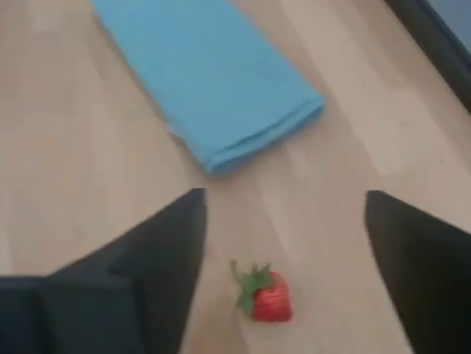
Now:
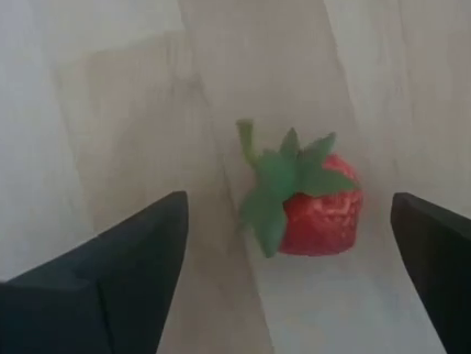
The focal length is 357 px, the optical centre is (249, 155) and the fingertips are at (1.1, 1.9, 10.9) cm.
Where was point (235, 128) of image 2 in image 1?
[228, 264]
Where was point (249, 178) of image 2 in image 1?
[239, 289]
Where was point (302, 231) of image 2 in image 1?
[260, 305]
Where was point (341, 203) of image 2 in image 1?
[276, 291]
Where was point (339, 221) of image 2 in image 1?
[275, 298]
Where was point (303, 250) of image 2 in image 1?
[263, 316]
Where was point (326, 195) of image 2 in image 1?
[268, 289]
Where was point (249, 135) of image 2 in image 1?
[236, 267]
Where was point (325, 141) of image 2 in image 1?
[267, 266]
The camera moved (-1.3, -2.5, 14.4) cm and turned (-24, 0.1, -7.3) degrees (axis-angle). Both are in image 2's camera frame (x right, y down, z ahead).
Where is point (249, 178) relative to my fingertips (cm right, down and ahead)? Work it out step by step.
Match in image 1: (239, 289)
Lens distortion: small
Corrected for the turn = (239, 289) rotated by (24, -0.1, 7.3) degrees = (232, 132)
Parallax in y = 132 − 178 = -46 px
Pixels from centre = 132 − 155 = -23 px
Depth = (focal length × move down − pixels from centre × move ahead) ÷ parallax = (357 × (-2.5) − (-23) × 14.4) ÷ (-46) = (-892.5 − (-331.2)) ÷ (-46) = -561.3 ÷ (-46) = 12.2 cm
Right of the camera = (x − centre x) × depth ÷ focal length = (249 − 249) × 12.2 ÷ 357 = 0.0 cm
Down from the camera = (y − centre y) × depth ÷ focal length = (178 − 155) × 12.2 ÷ 357 = 0.8 cm
From the fingertips = (right, down, depth) − fingertips = (0.0, 0.8, 12.2) − (1.1, 1.9, 10.9) = (-1.1, -1.1, 1.3) cm
Between the fingers? no
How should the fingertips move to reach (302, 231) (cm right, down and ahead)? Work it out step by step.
Match in image 1: (260, 305)
Lens distortion: small
Corrected for the turn = (260, 305) rotated by (24, -0.1, 7.3) degrees = (250, 148)
Parallax in y = 148 − 231 = -83 px
Pixels from centre = 148 − 155 = -7 px
Depth = (focal length × move down − pixels from centre × move ahead) ÷ parallax = (357 × (-2.5) − (-7) × 14.4) ÷ (-83) = (-892.5 − (-100.8)) ÷ (-83) = -791.7 ÷ (-83) = 9.5 cm
Right of the camera = (x − centre x) × depth ÷ focal length = (302 − 249) × 9.5 ÷ 357 = 1.4 cm
Down from the camera = (y − centre y) × depth ÷ focal length = (231 − 155) × 9.5 ÷ 357 = 2.0 cm
From the fingertips = (right, down, depth) − fingertips = (1.4, 2.0, 9.5) − (1.1, 1.9, 10.9) = (0.3, 0.1, -1.4) cm
Between the fingers? yes
